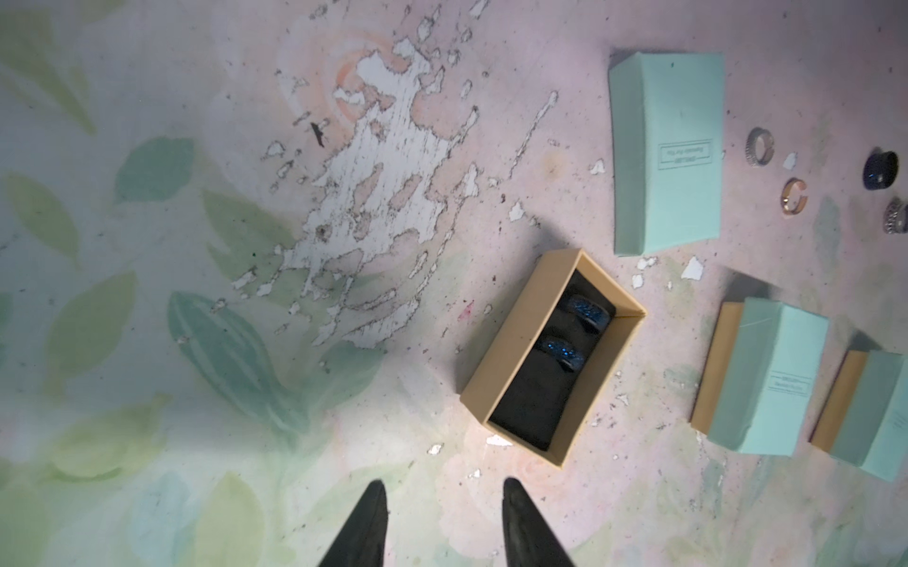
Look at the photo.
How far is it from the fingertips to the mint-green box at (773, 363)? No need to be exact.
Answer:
About 19 cm
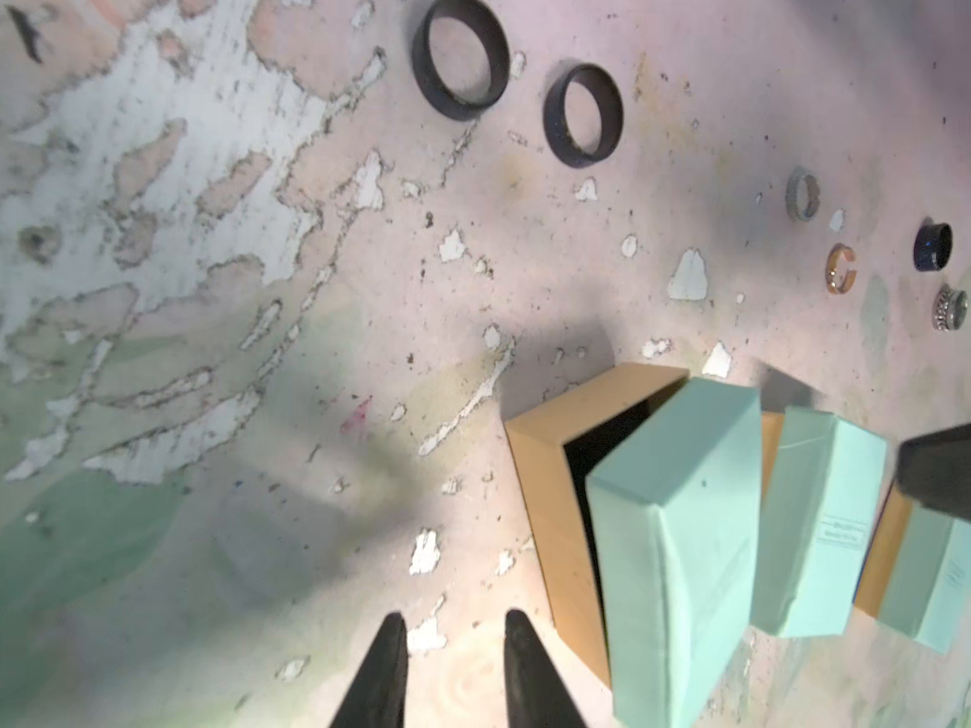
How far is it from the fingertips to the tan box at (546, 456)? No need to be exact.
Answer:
About 4 cm
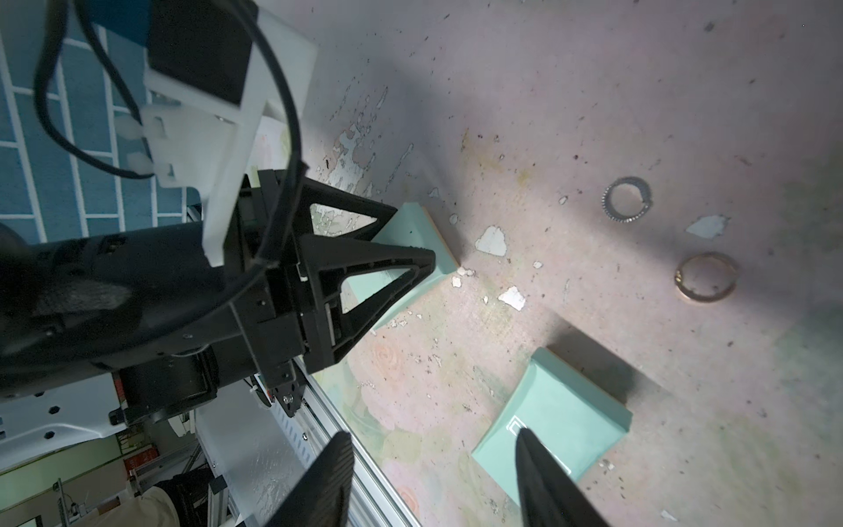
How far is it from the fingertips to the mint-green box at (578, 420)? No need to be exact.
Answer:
About 9 cm
